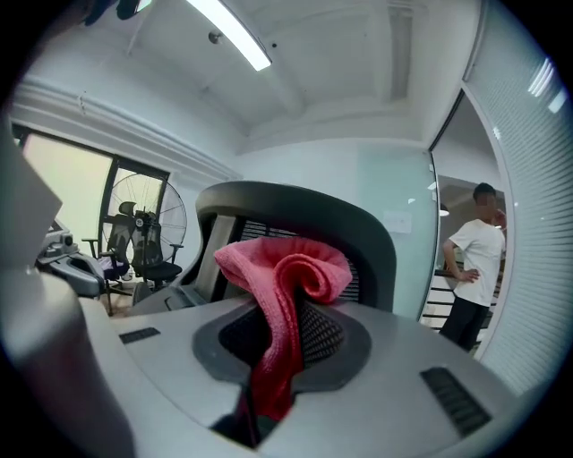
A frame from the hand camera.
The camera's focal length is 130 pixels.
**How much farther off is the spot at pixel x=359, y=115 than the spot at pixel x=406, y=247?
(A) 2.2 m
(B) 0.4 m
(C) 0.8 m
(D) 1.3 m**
(B)

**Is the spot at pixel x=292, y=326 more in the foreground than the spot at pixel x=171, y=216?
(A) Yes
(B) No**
(A)

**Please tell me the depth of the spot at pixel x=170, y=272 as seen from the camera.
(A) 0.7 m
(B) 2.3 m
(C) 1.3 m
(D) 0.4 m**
(C)

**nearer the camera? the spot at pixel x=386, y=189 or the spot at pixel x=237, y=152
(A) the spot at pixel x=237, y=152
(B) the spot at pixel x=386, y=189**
(B)

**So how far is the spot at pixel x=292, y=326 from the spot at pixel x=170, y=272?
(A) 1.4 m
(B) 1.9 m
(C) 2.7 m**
(B)

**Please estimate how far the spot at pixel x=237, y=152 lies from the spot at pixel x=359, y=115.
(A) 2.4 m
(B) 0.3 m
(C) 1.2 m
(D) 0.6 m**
(A)

